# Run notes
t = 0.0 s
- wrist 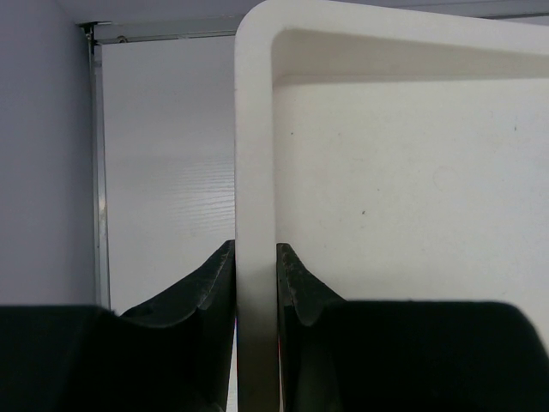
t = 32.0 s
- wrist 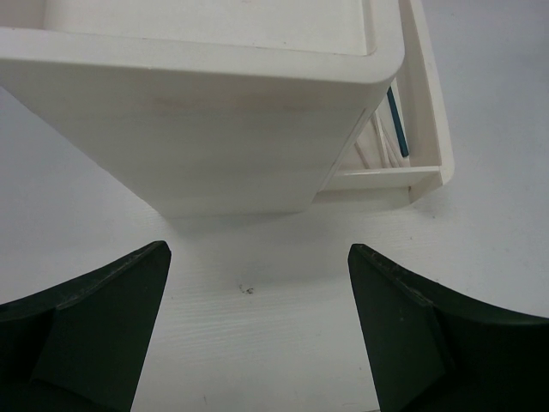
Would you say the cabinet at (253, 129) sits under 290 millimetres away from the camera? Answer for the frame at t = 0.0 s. Yes.
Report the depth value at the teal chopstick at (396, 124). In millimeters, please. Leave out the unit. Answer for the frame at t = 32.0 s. 415
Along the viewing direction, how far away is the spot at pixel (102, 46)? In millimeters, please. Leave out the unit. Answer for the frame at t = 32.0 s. 127
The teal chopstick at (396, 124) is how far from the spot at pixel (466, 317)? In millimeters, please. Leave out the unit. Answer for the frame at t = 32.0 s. 390
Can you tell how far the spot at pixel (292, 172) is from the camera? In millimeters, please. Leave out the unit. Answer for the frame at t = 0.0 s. 151
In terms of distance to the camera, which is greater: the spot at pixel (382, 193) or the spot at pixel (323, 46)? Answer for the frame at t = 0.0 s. spot at pixel (382, 193)
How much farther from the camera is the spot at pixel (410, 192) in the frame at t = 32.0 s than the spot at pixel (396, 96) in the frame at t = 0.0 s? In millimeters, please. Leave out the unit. 238
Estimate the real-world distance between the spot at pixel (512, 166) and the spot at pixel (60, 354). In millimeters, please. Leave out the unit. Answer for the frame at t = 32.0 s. 492
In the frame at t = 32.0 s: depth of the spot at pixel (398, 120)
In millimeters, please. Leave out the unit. 416
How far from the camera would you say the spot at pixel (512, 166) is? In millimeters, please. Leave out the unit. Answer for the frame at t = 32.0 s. 411
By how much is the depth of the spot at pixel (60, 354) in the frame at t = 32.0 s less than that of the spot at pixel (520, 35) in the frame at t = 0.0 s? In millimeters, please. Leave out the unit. 67
